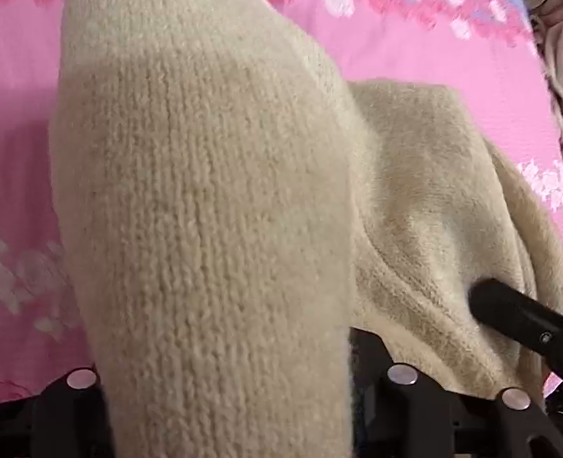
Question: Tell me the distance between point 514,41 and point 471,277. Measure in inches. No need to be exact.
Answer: The distance is about 19 in.

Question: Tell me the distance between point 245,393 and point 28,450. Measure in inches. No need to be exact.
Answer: The distance is about 2 in.

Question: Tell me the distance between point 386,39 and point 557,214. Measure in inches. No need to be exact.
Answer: The distance is about 13 in.

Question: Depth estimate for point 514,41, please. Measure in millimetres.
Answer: It's 455 mm away.

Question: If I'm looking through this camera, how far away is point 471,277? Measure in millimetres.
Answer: It's about 169 mm away.

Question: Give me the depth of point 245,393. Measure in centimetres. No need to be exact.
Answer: It's roughly 6 cm from the lens.

